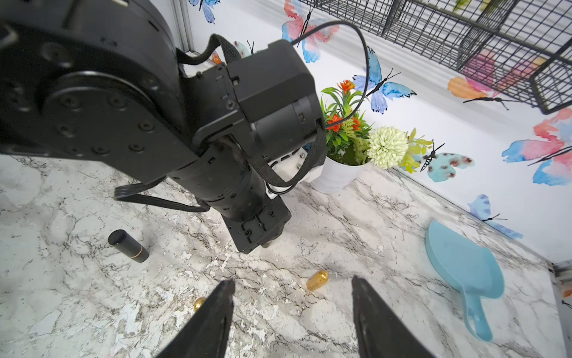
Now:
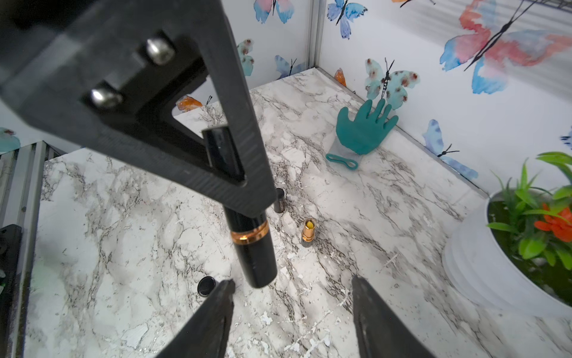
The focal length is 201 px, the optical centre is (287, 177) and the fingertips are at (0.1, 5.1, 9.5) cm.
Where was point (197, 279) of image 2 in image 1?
[107, 253]
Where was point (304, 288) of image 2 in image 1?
[214, 224]
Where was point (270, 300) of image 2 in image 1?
[186, 242]
